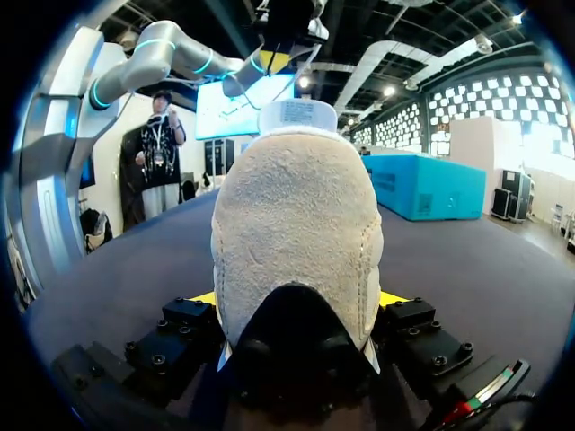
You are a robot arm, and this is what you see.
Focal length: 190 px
- farther object (the spot at (171, 266) | the spot at (192, 118)): spot at (192, 118)
- more distant of the spot at (446, 318) / the spot at (315, 134): spot at (446, 318)
- closer: the spot at (373, 103) or the spot at (244, 180): spot at (244, 180)
- distance the spot at (171, 266) to the spot at (369, 310) (centimeters): 22.9
- the spot at (369, 310) depth (centimeters): 6.8
